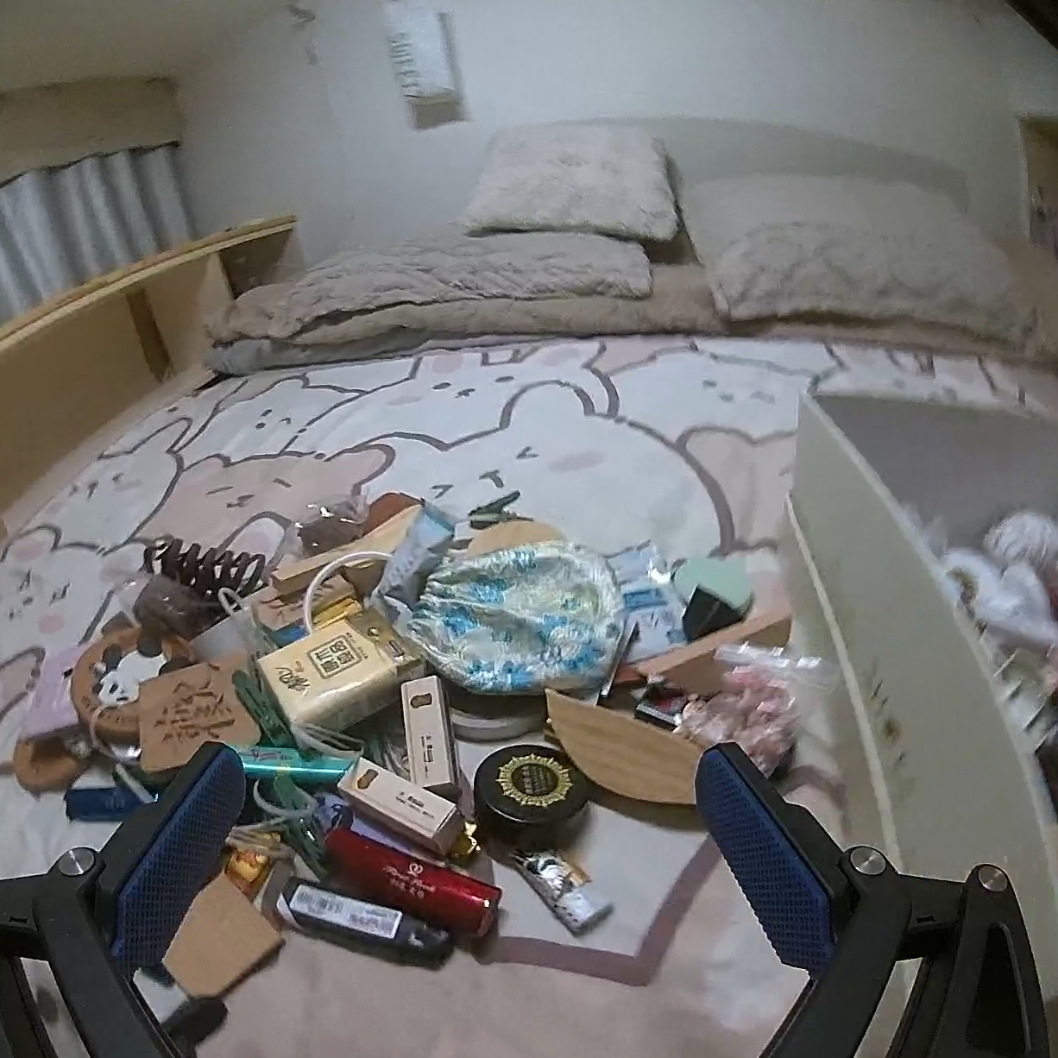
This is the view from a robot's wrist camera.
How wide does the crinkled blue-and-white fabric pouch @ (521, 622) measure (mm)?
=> 115mm
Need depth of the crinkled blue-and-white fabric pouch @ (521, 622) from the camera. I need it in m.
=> 0.261m
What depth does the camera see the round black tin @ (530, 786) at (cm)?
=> 21.0cm
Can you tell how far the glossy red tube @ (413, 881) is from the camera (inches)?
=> 7.5in
